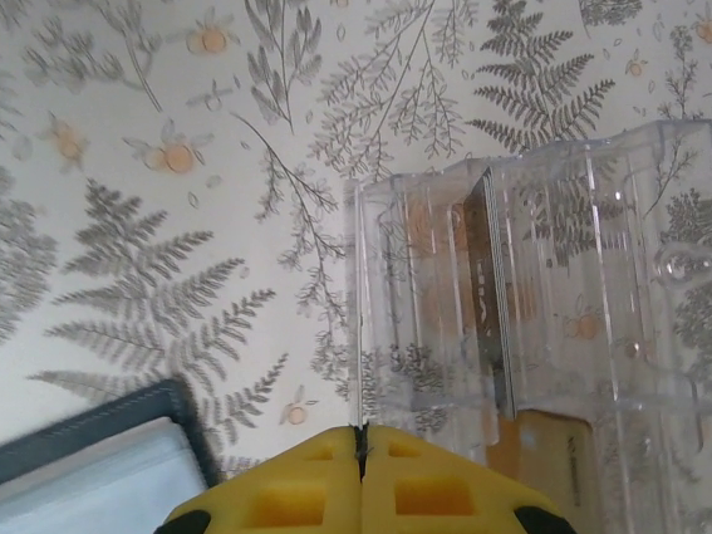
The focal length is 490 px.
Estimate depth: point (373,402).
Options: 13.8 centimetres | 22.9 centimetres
22.9 centimetres
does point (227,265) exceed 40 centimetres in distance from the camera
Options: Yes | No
No
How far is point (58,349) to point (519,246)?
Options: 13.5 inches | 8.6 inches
8.6 inches
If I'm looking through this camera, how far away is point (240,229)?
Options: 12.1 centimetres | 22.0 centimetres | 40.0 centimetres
22.0 centimetres
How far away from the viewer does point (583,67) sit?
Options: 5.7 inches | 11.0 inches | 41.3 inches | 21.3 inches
11.0 inches
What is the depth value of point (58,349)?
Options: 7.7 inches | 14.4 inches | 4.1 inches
7.7 inches
